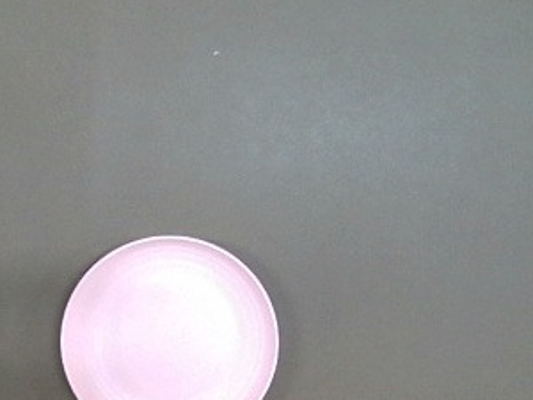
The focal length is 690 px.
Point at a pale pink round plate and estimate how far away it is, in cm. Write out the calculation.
Position in the image: (171, 342)
Endpoints: (59, 343), (279, 343)
Size in pixels = 279 - 59 = 220 px
True size ~ 20.0 cm
Depth = focal length * true size / size in pixels = 690 * 20.0 / 220 = 62.7 cm
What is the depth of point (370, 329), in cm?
64.4
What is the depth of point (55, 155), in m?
0.618
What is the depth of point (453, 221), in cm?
62.9
